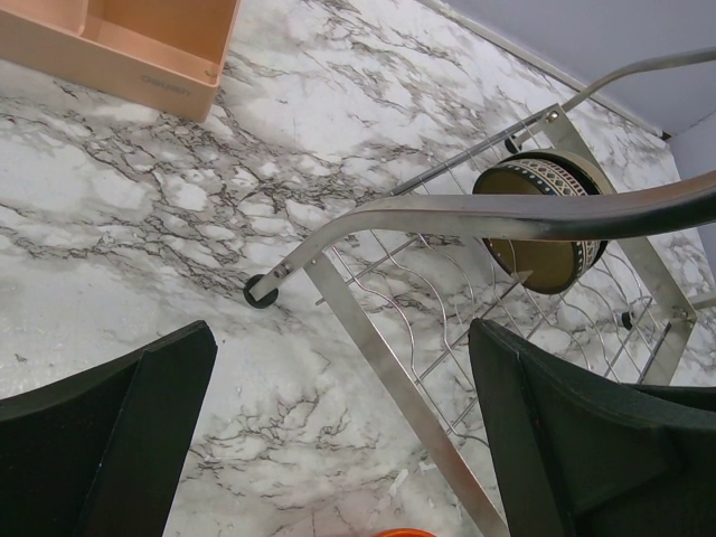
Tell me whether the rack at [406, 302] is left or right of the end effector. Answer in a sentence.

Relative to my fingers, the rack at [406, 302] is on my right.

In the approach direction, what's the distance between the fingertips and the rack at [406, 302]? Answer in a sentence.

The along-axis distance from the fingertips to the rack at [406, 302] works out to 0.140 m.

